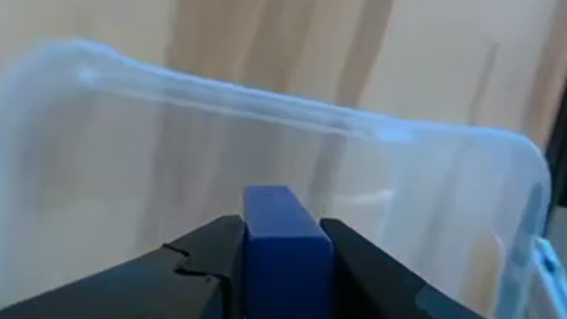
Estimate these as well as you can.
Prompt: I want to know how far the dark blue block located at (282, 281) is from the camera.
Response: 0.083 m.

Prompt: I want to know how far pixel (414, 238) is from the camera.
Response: 0.285 m.

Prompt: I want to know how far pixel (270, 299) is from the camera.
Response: 0.083 m.

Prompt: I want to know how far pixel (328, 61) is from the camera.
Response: 0.250 m.

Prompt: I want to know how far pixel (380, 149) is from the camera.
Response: 0.268 m.

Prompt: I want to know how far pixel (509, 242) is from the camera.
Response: 0.313 m.

